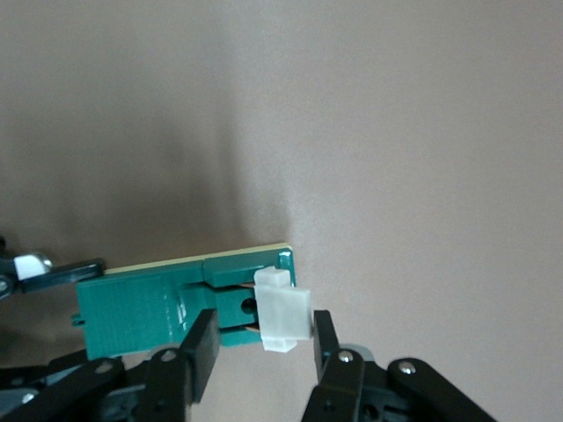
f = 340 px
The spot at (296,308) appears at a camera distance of 15.8 centimetres.
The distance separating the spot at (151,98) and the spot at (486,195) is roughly 23.8 centimetres.
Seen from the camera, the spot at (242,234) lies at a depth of 22.0 centimetres.
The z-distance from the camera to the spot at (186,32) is 20.7 centimetres.
